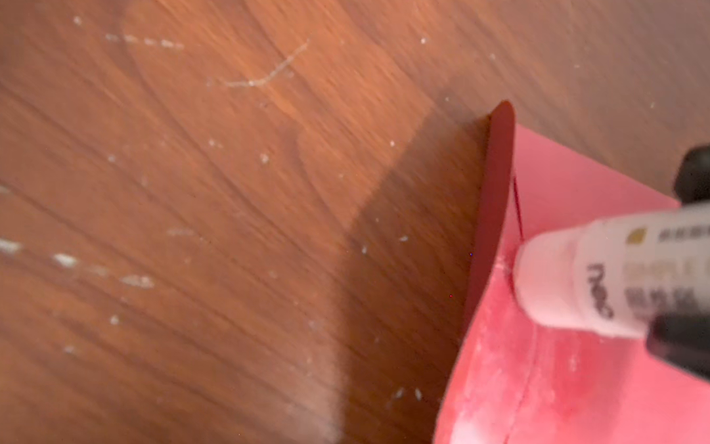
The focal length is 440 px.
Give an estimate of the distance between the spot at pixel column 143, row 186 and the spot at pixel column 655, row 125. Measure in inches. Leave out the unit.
6.1

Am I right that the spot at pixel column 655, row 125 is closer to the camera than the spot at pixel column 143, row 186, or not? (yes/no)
no

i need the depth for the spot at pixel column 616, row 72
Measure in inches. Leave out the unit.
5.4

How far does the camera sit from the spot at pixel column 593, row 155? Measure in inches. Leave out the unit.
5.1

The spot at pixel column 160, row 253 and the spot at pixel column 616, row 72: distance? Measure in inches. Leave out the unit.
5.6

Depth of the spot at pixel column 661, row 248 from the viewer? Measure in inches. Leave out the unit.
2.8

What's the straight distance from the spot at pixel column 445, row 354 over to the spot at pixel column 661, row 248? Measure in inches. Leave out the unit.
2.0

